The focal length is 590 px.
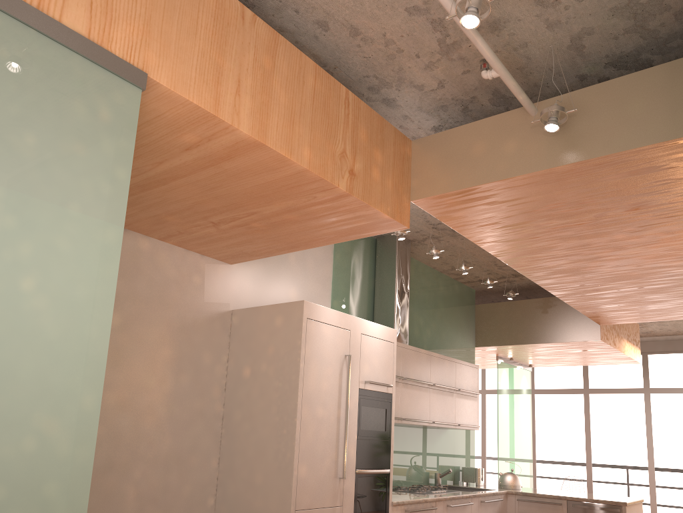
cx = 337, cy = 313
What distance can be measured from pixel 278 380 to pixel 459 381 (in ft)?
9.85

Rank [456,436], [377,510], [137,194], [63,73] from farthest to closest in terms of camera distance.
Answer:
[456,436]
[377,510]
[137,194]
[63,73]

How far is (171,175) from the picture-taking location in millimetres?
2963

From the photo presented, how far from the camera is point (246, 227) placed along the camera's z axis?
366 cm

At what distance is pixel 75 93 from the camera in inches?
75.0

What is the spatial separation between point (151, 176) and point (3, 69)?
1261 mm

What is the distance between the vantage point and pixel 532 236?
405 centimetres

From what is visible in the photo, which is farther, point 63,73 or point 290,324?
point 290,324

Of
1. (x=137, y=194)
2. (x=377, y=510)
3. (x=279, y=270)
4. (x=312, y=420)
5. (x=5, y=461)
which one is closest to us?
(x=5, y=461)

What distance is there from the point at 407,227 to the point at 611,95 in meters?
1.25

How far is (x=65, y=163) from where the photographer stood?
73.1 inches

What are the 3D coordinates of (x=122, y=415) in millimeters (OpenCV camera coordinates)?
(-1337, 630, 3664)

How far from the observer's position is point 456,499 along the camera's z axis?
5477mm

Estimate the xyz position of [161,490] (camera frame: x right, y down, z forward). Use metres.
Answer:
(-1.15, 1.15, 3.83)

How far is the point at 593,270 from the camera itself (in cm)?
477

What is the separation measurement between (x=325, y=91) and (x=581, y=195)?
1570 mm

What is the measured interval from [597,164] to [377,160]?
1.15 m

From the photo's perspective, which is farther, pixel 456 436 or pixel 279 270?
pixel 456 436

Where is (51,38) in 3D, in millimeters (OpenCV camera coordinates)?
(-899, -864, 1851)

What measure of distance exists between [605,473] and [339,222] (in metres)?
9.14

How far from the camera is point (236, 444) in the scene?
164 inches

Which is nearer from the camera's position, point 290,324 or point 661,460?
point 290,324

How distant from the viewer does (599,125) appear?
2944mm
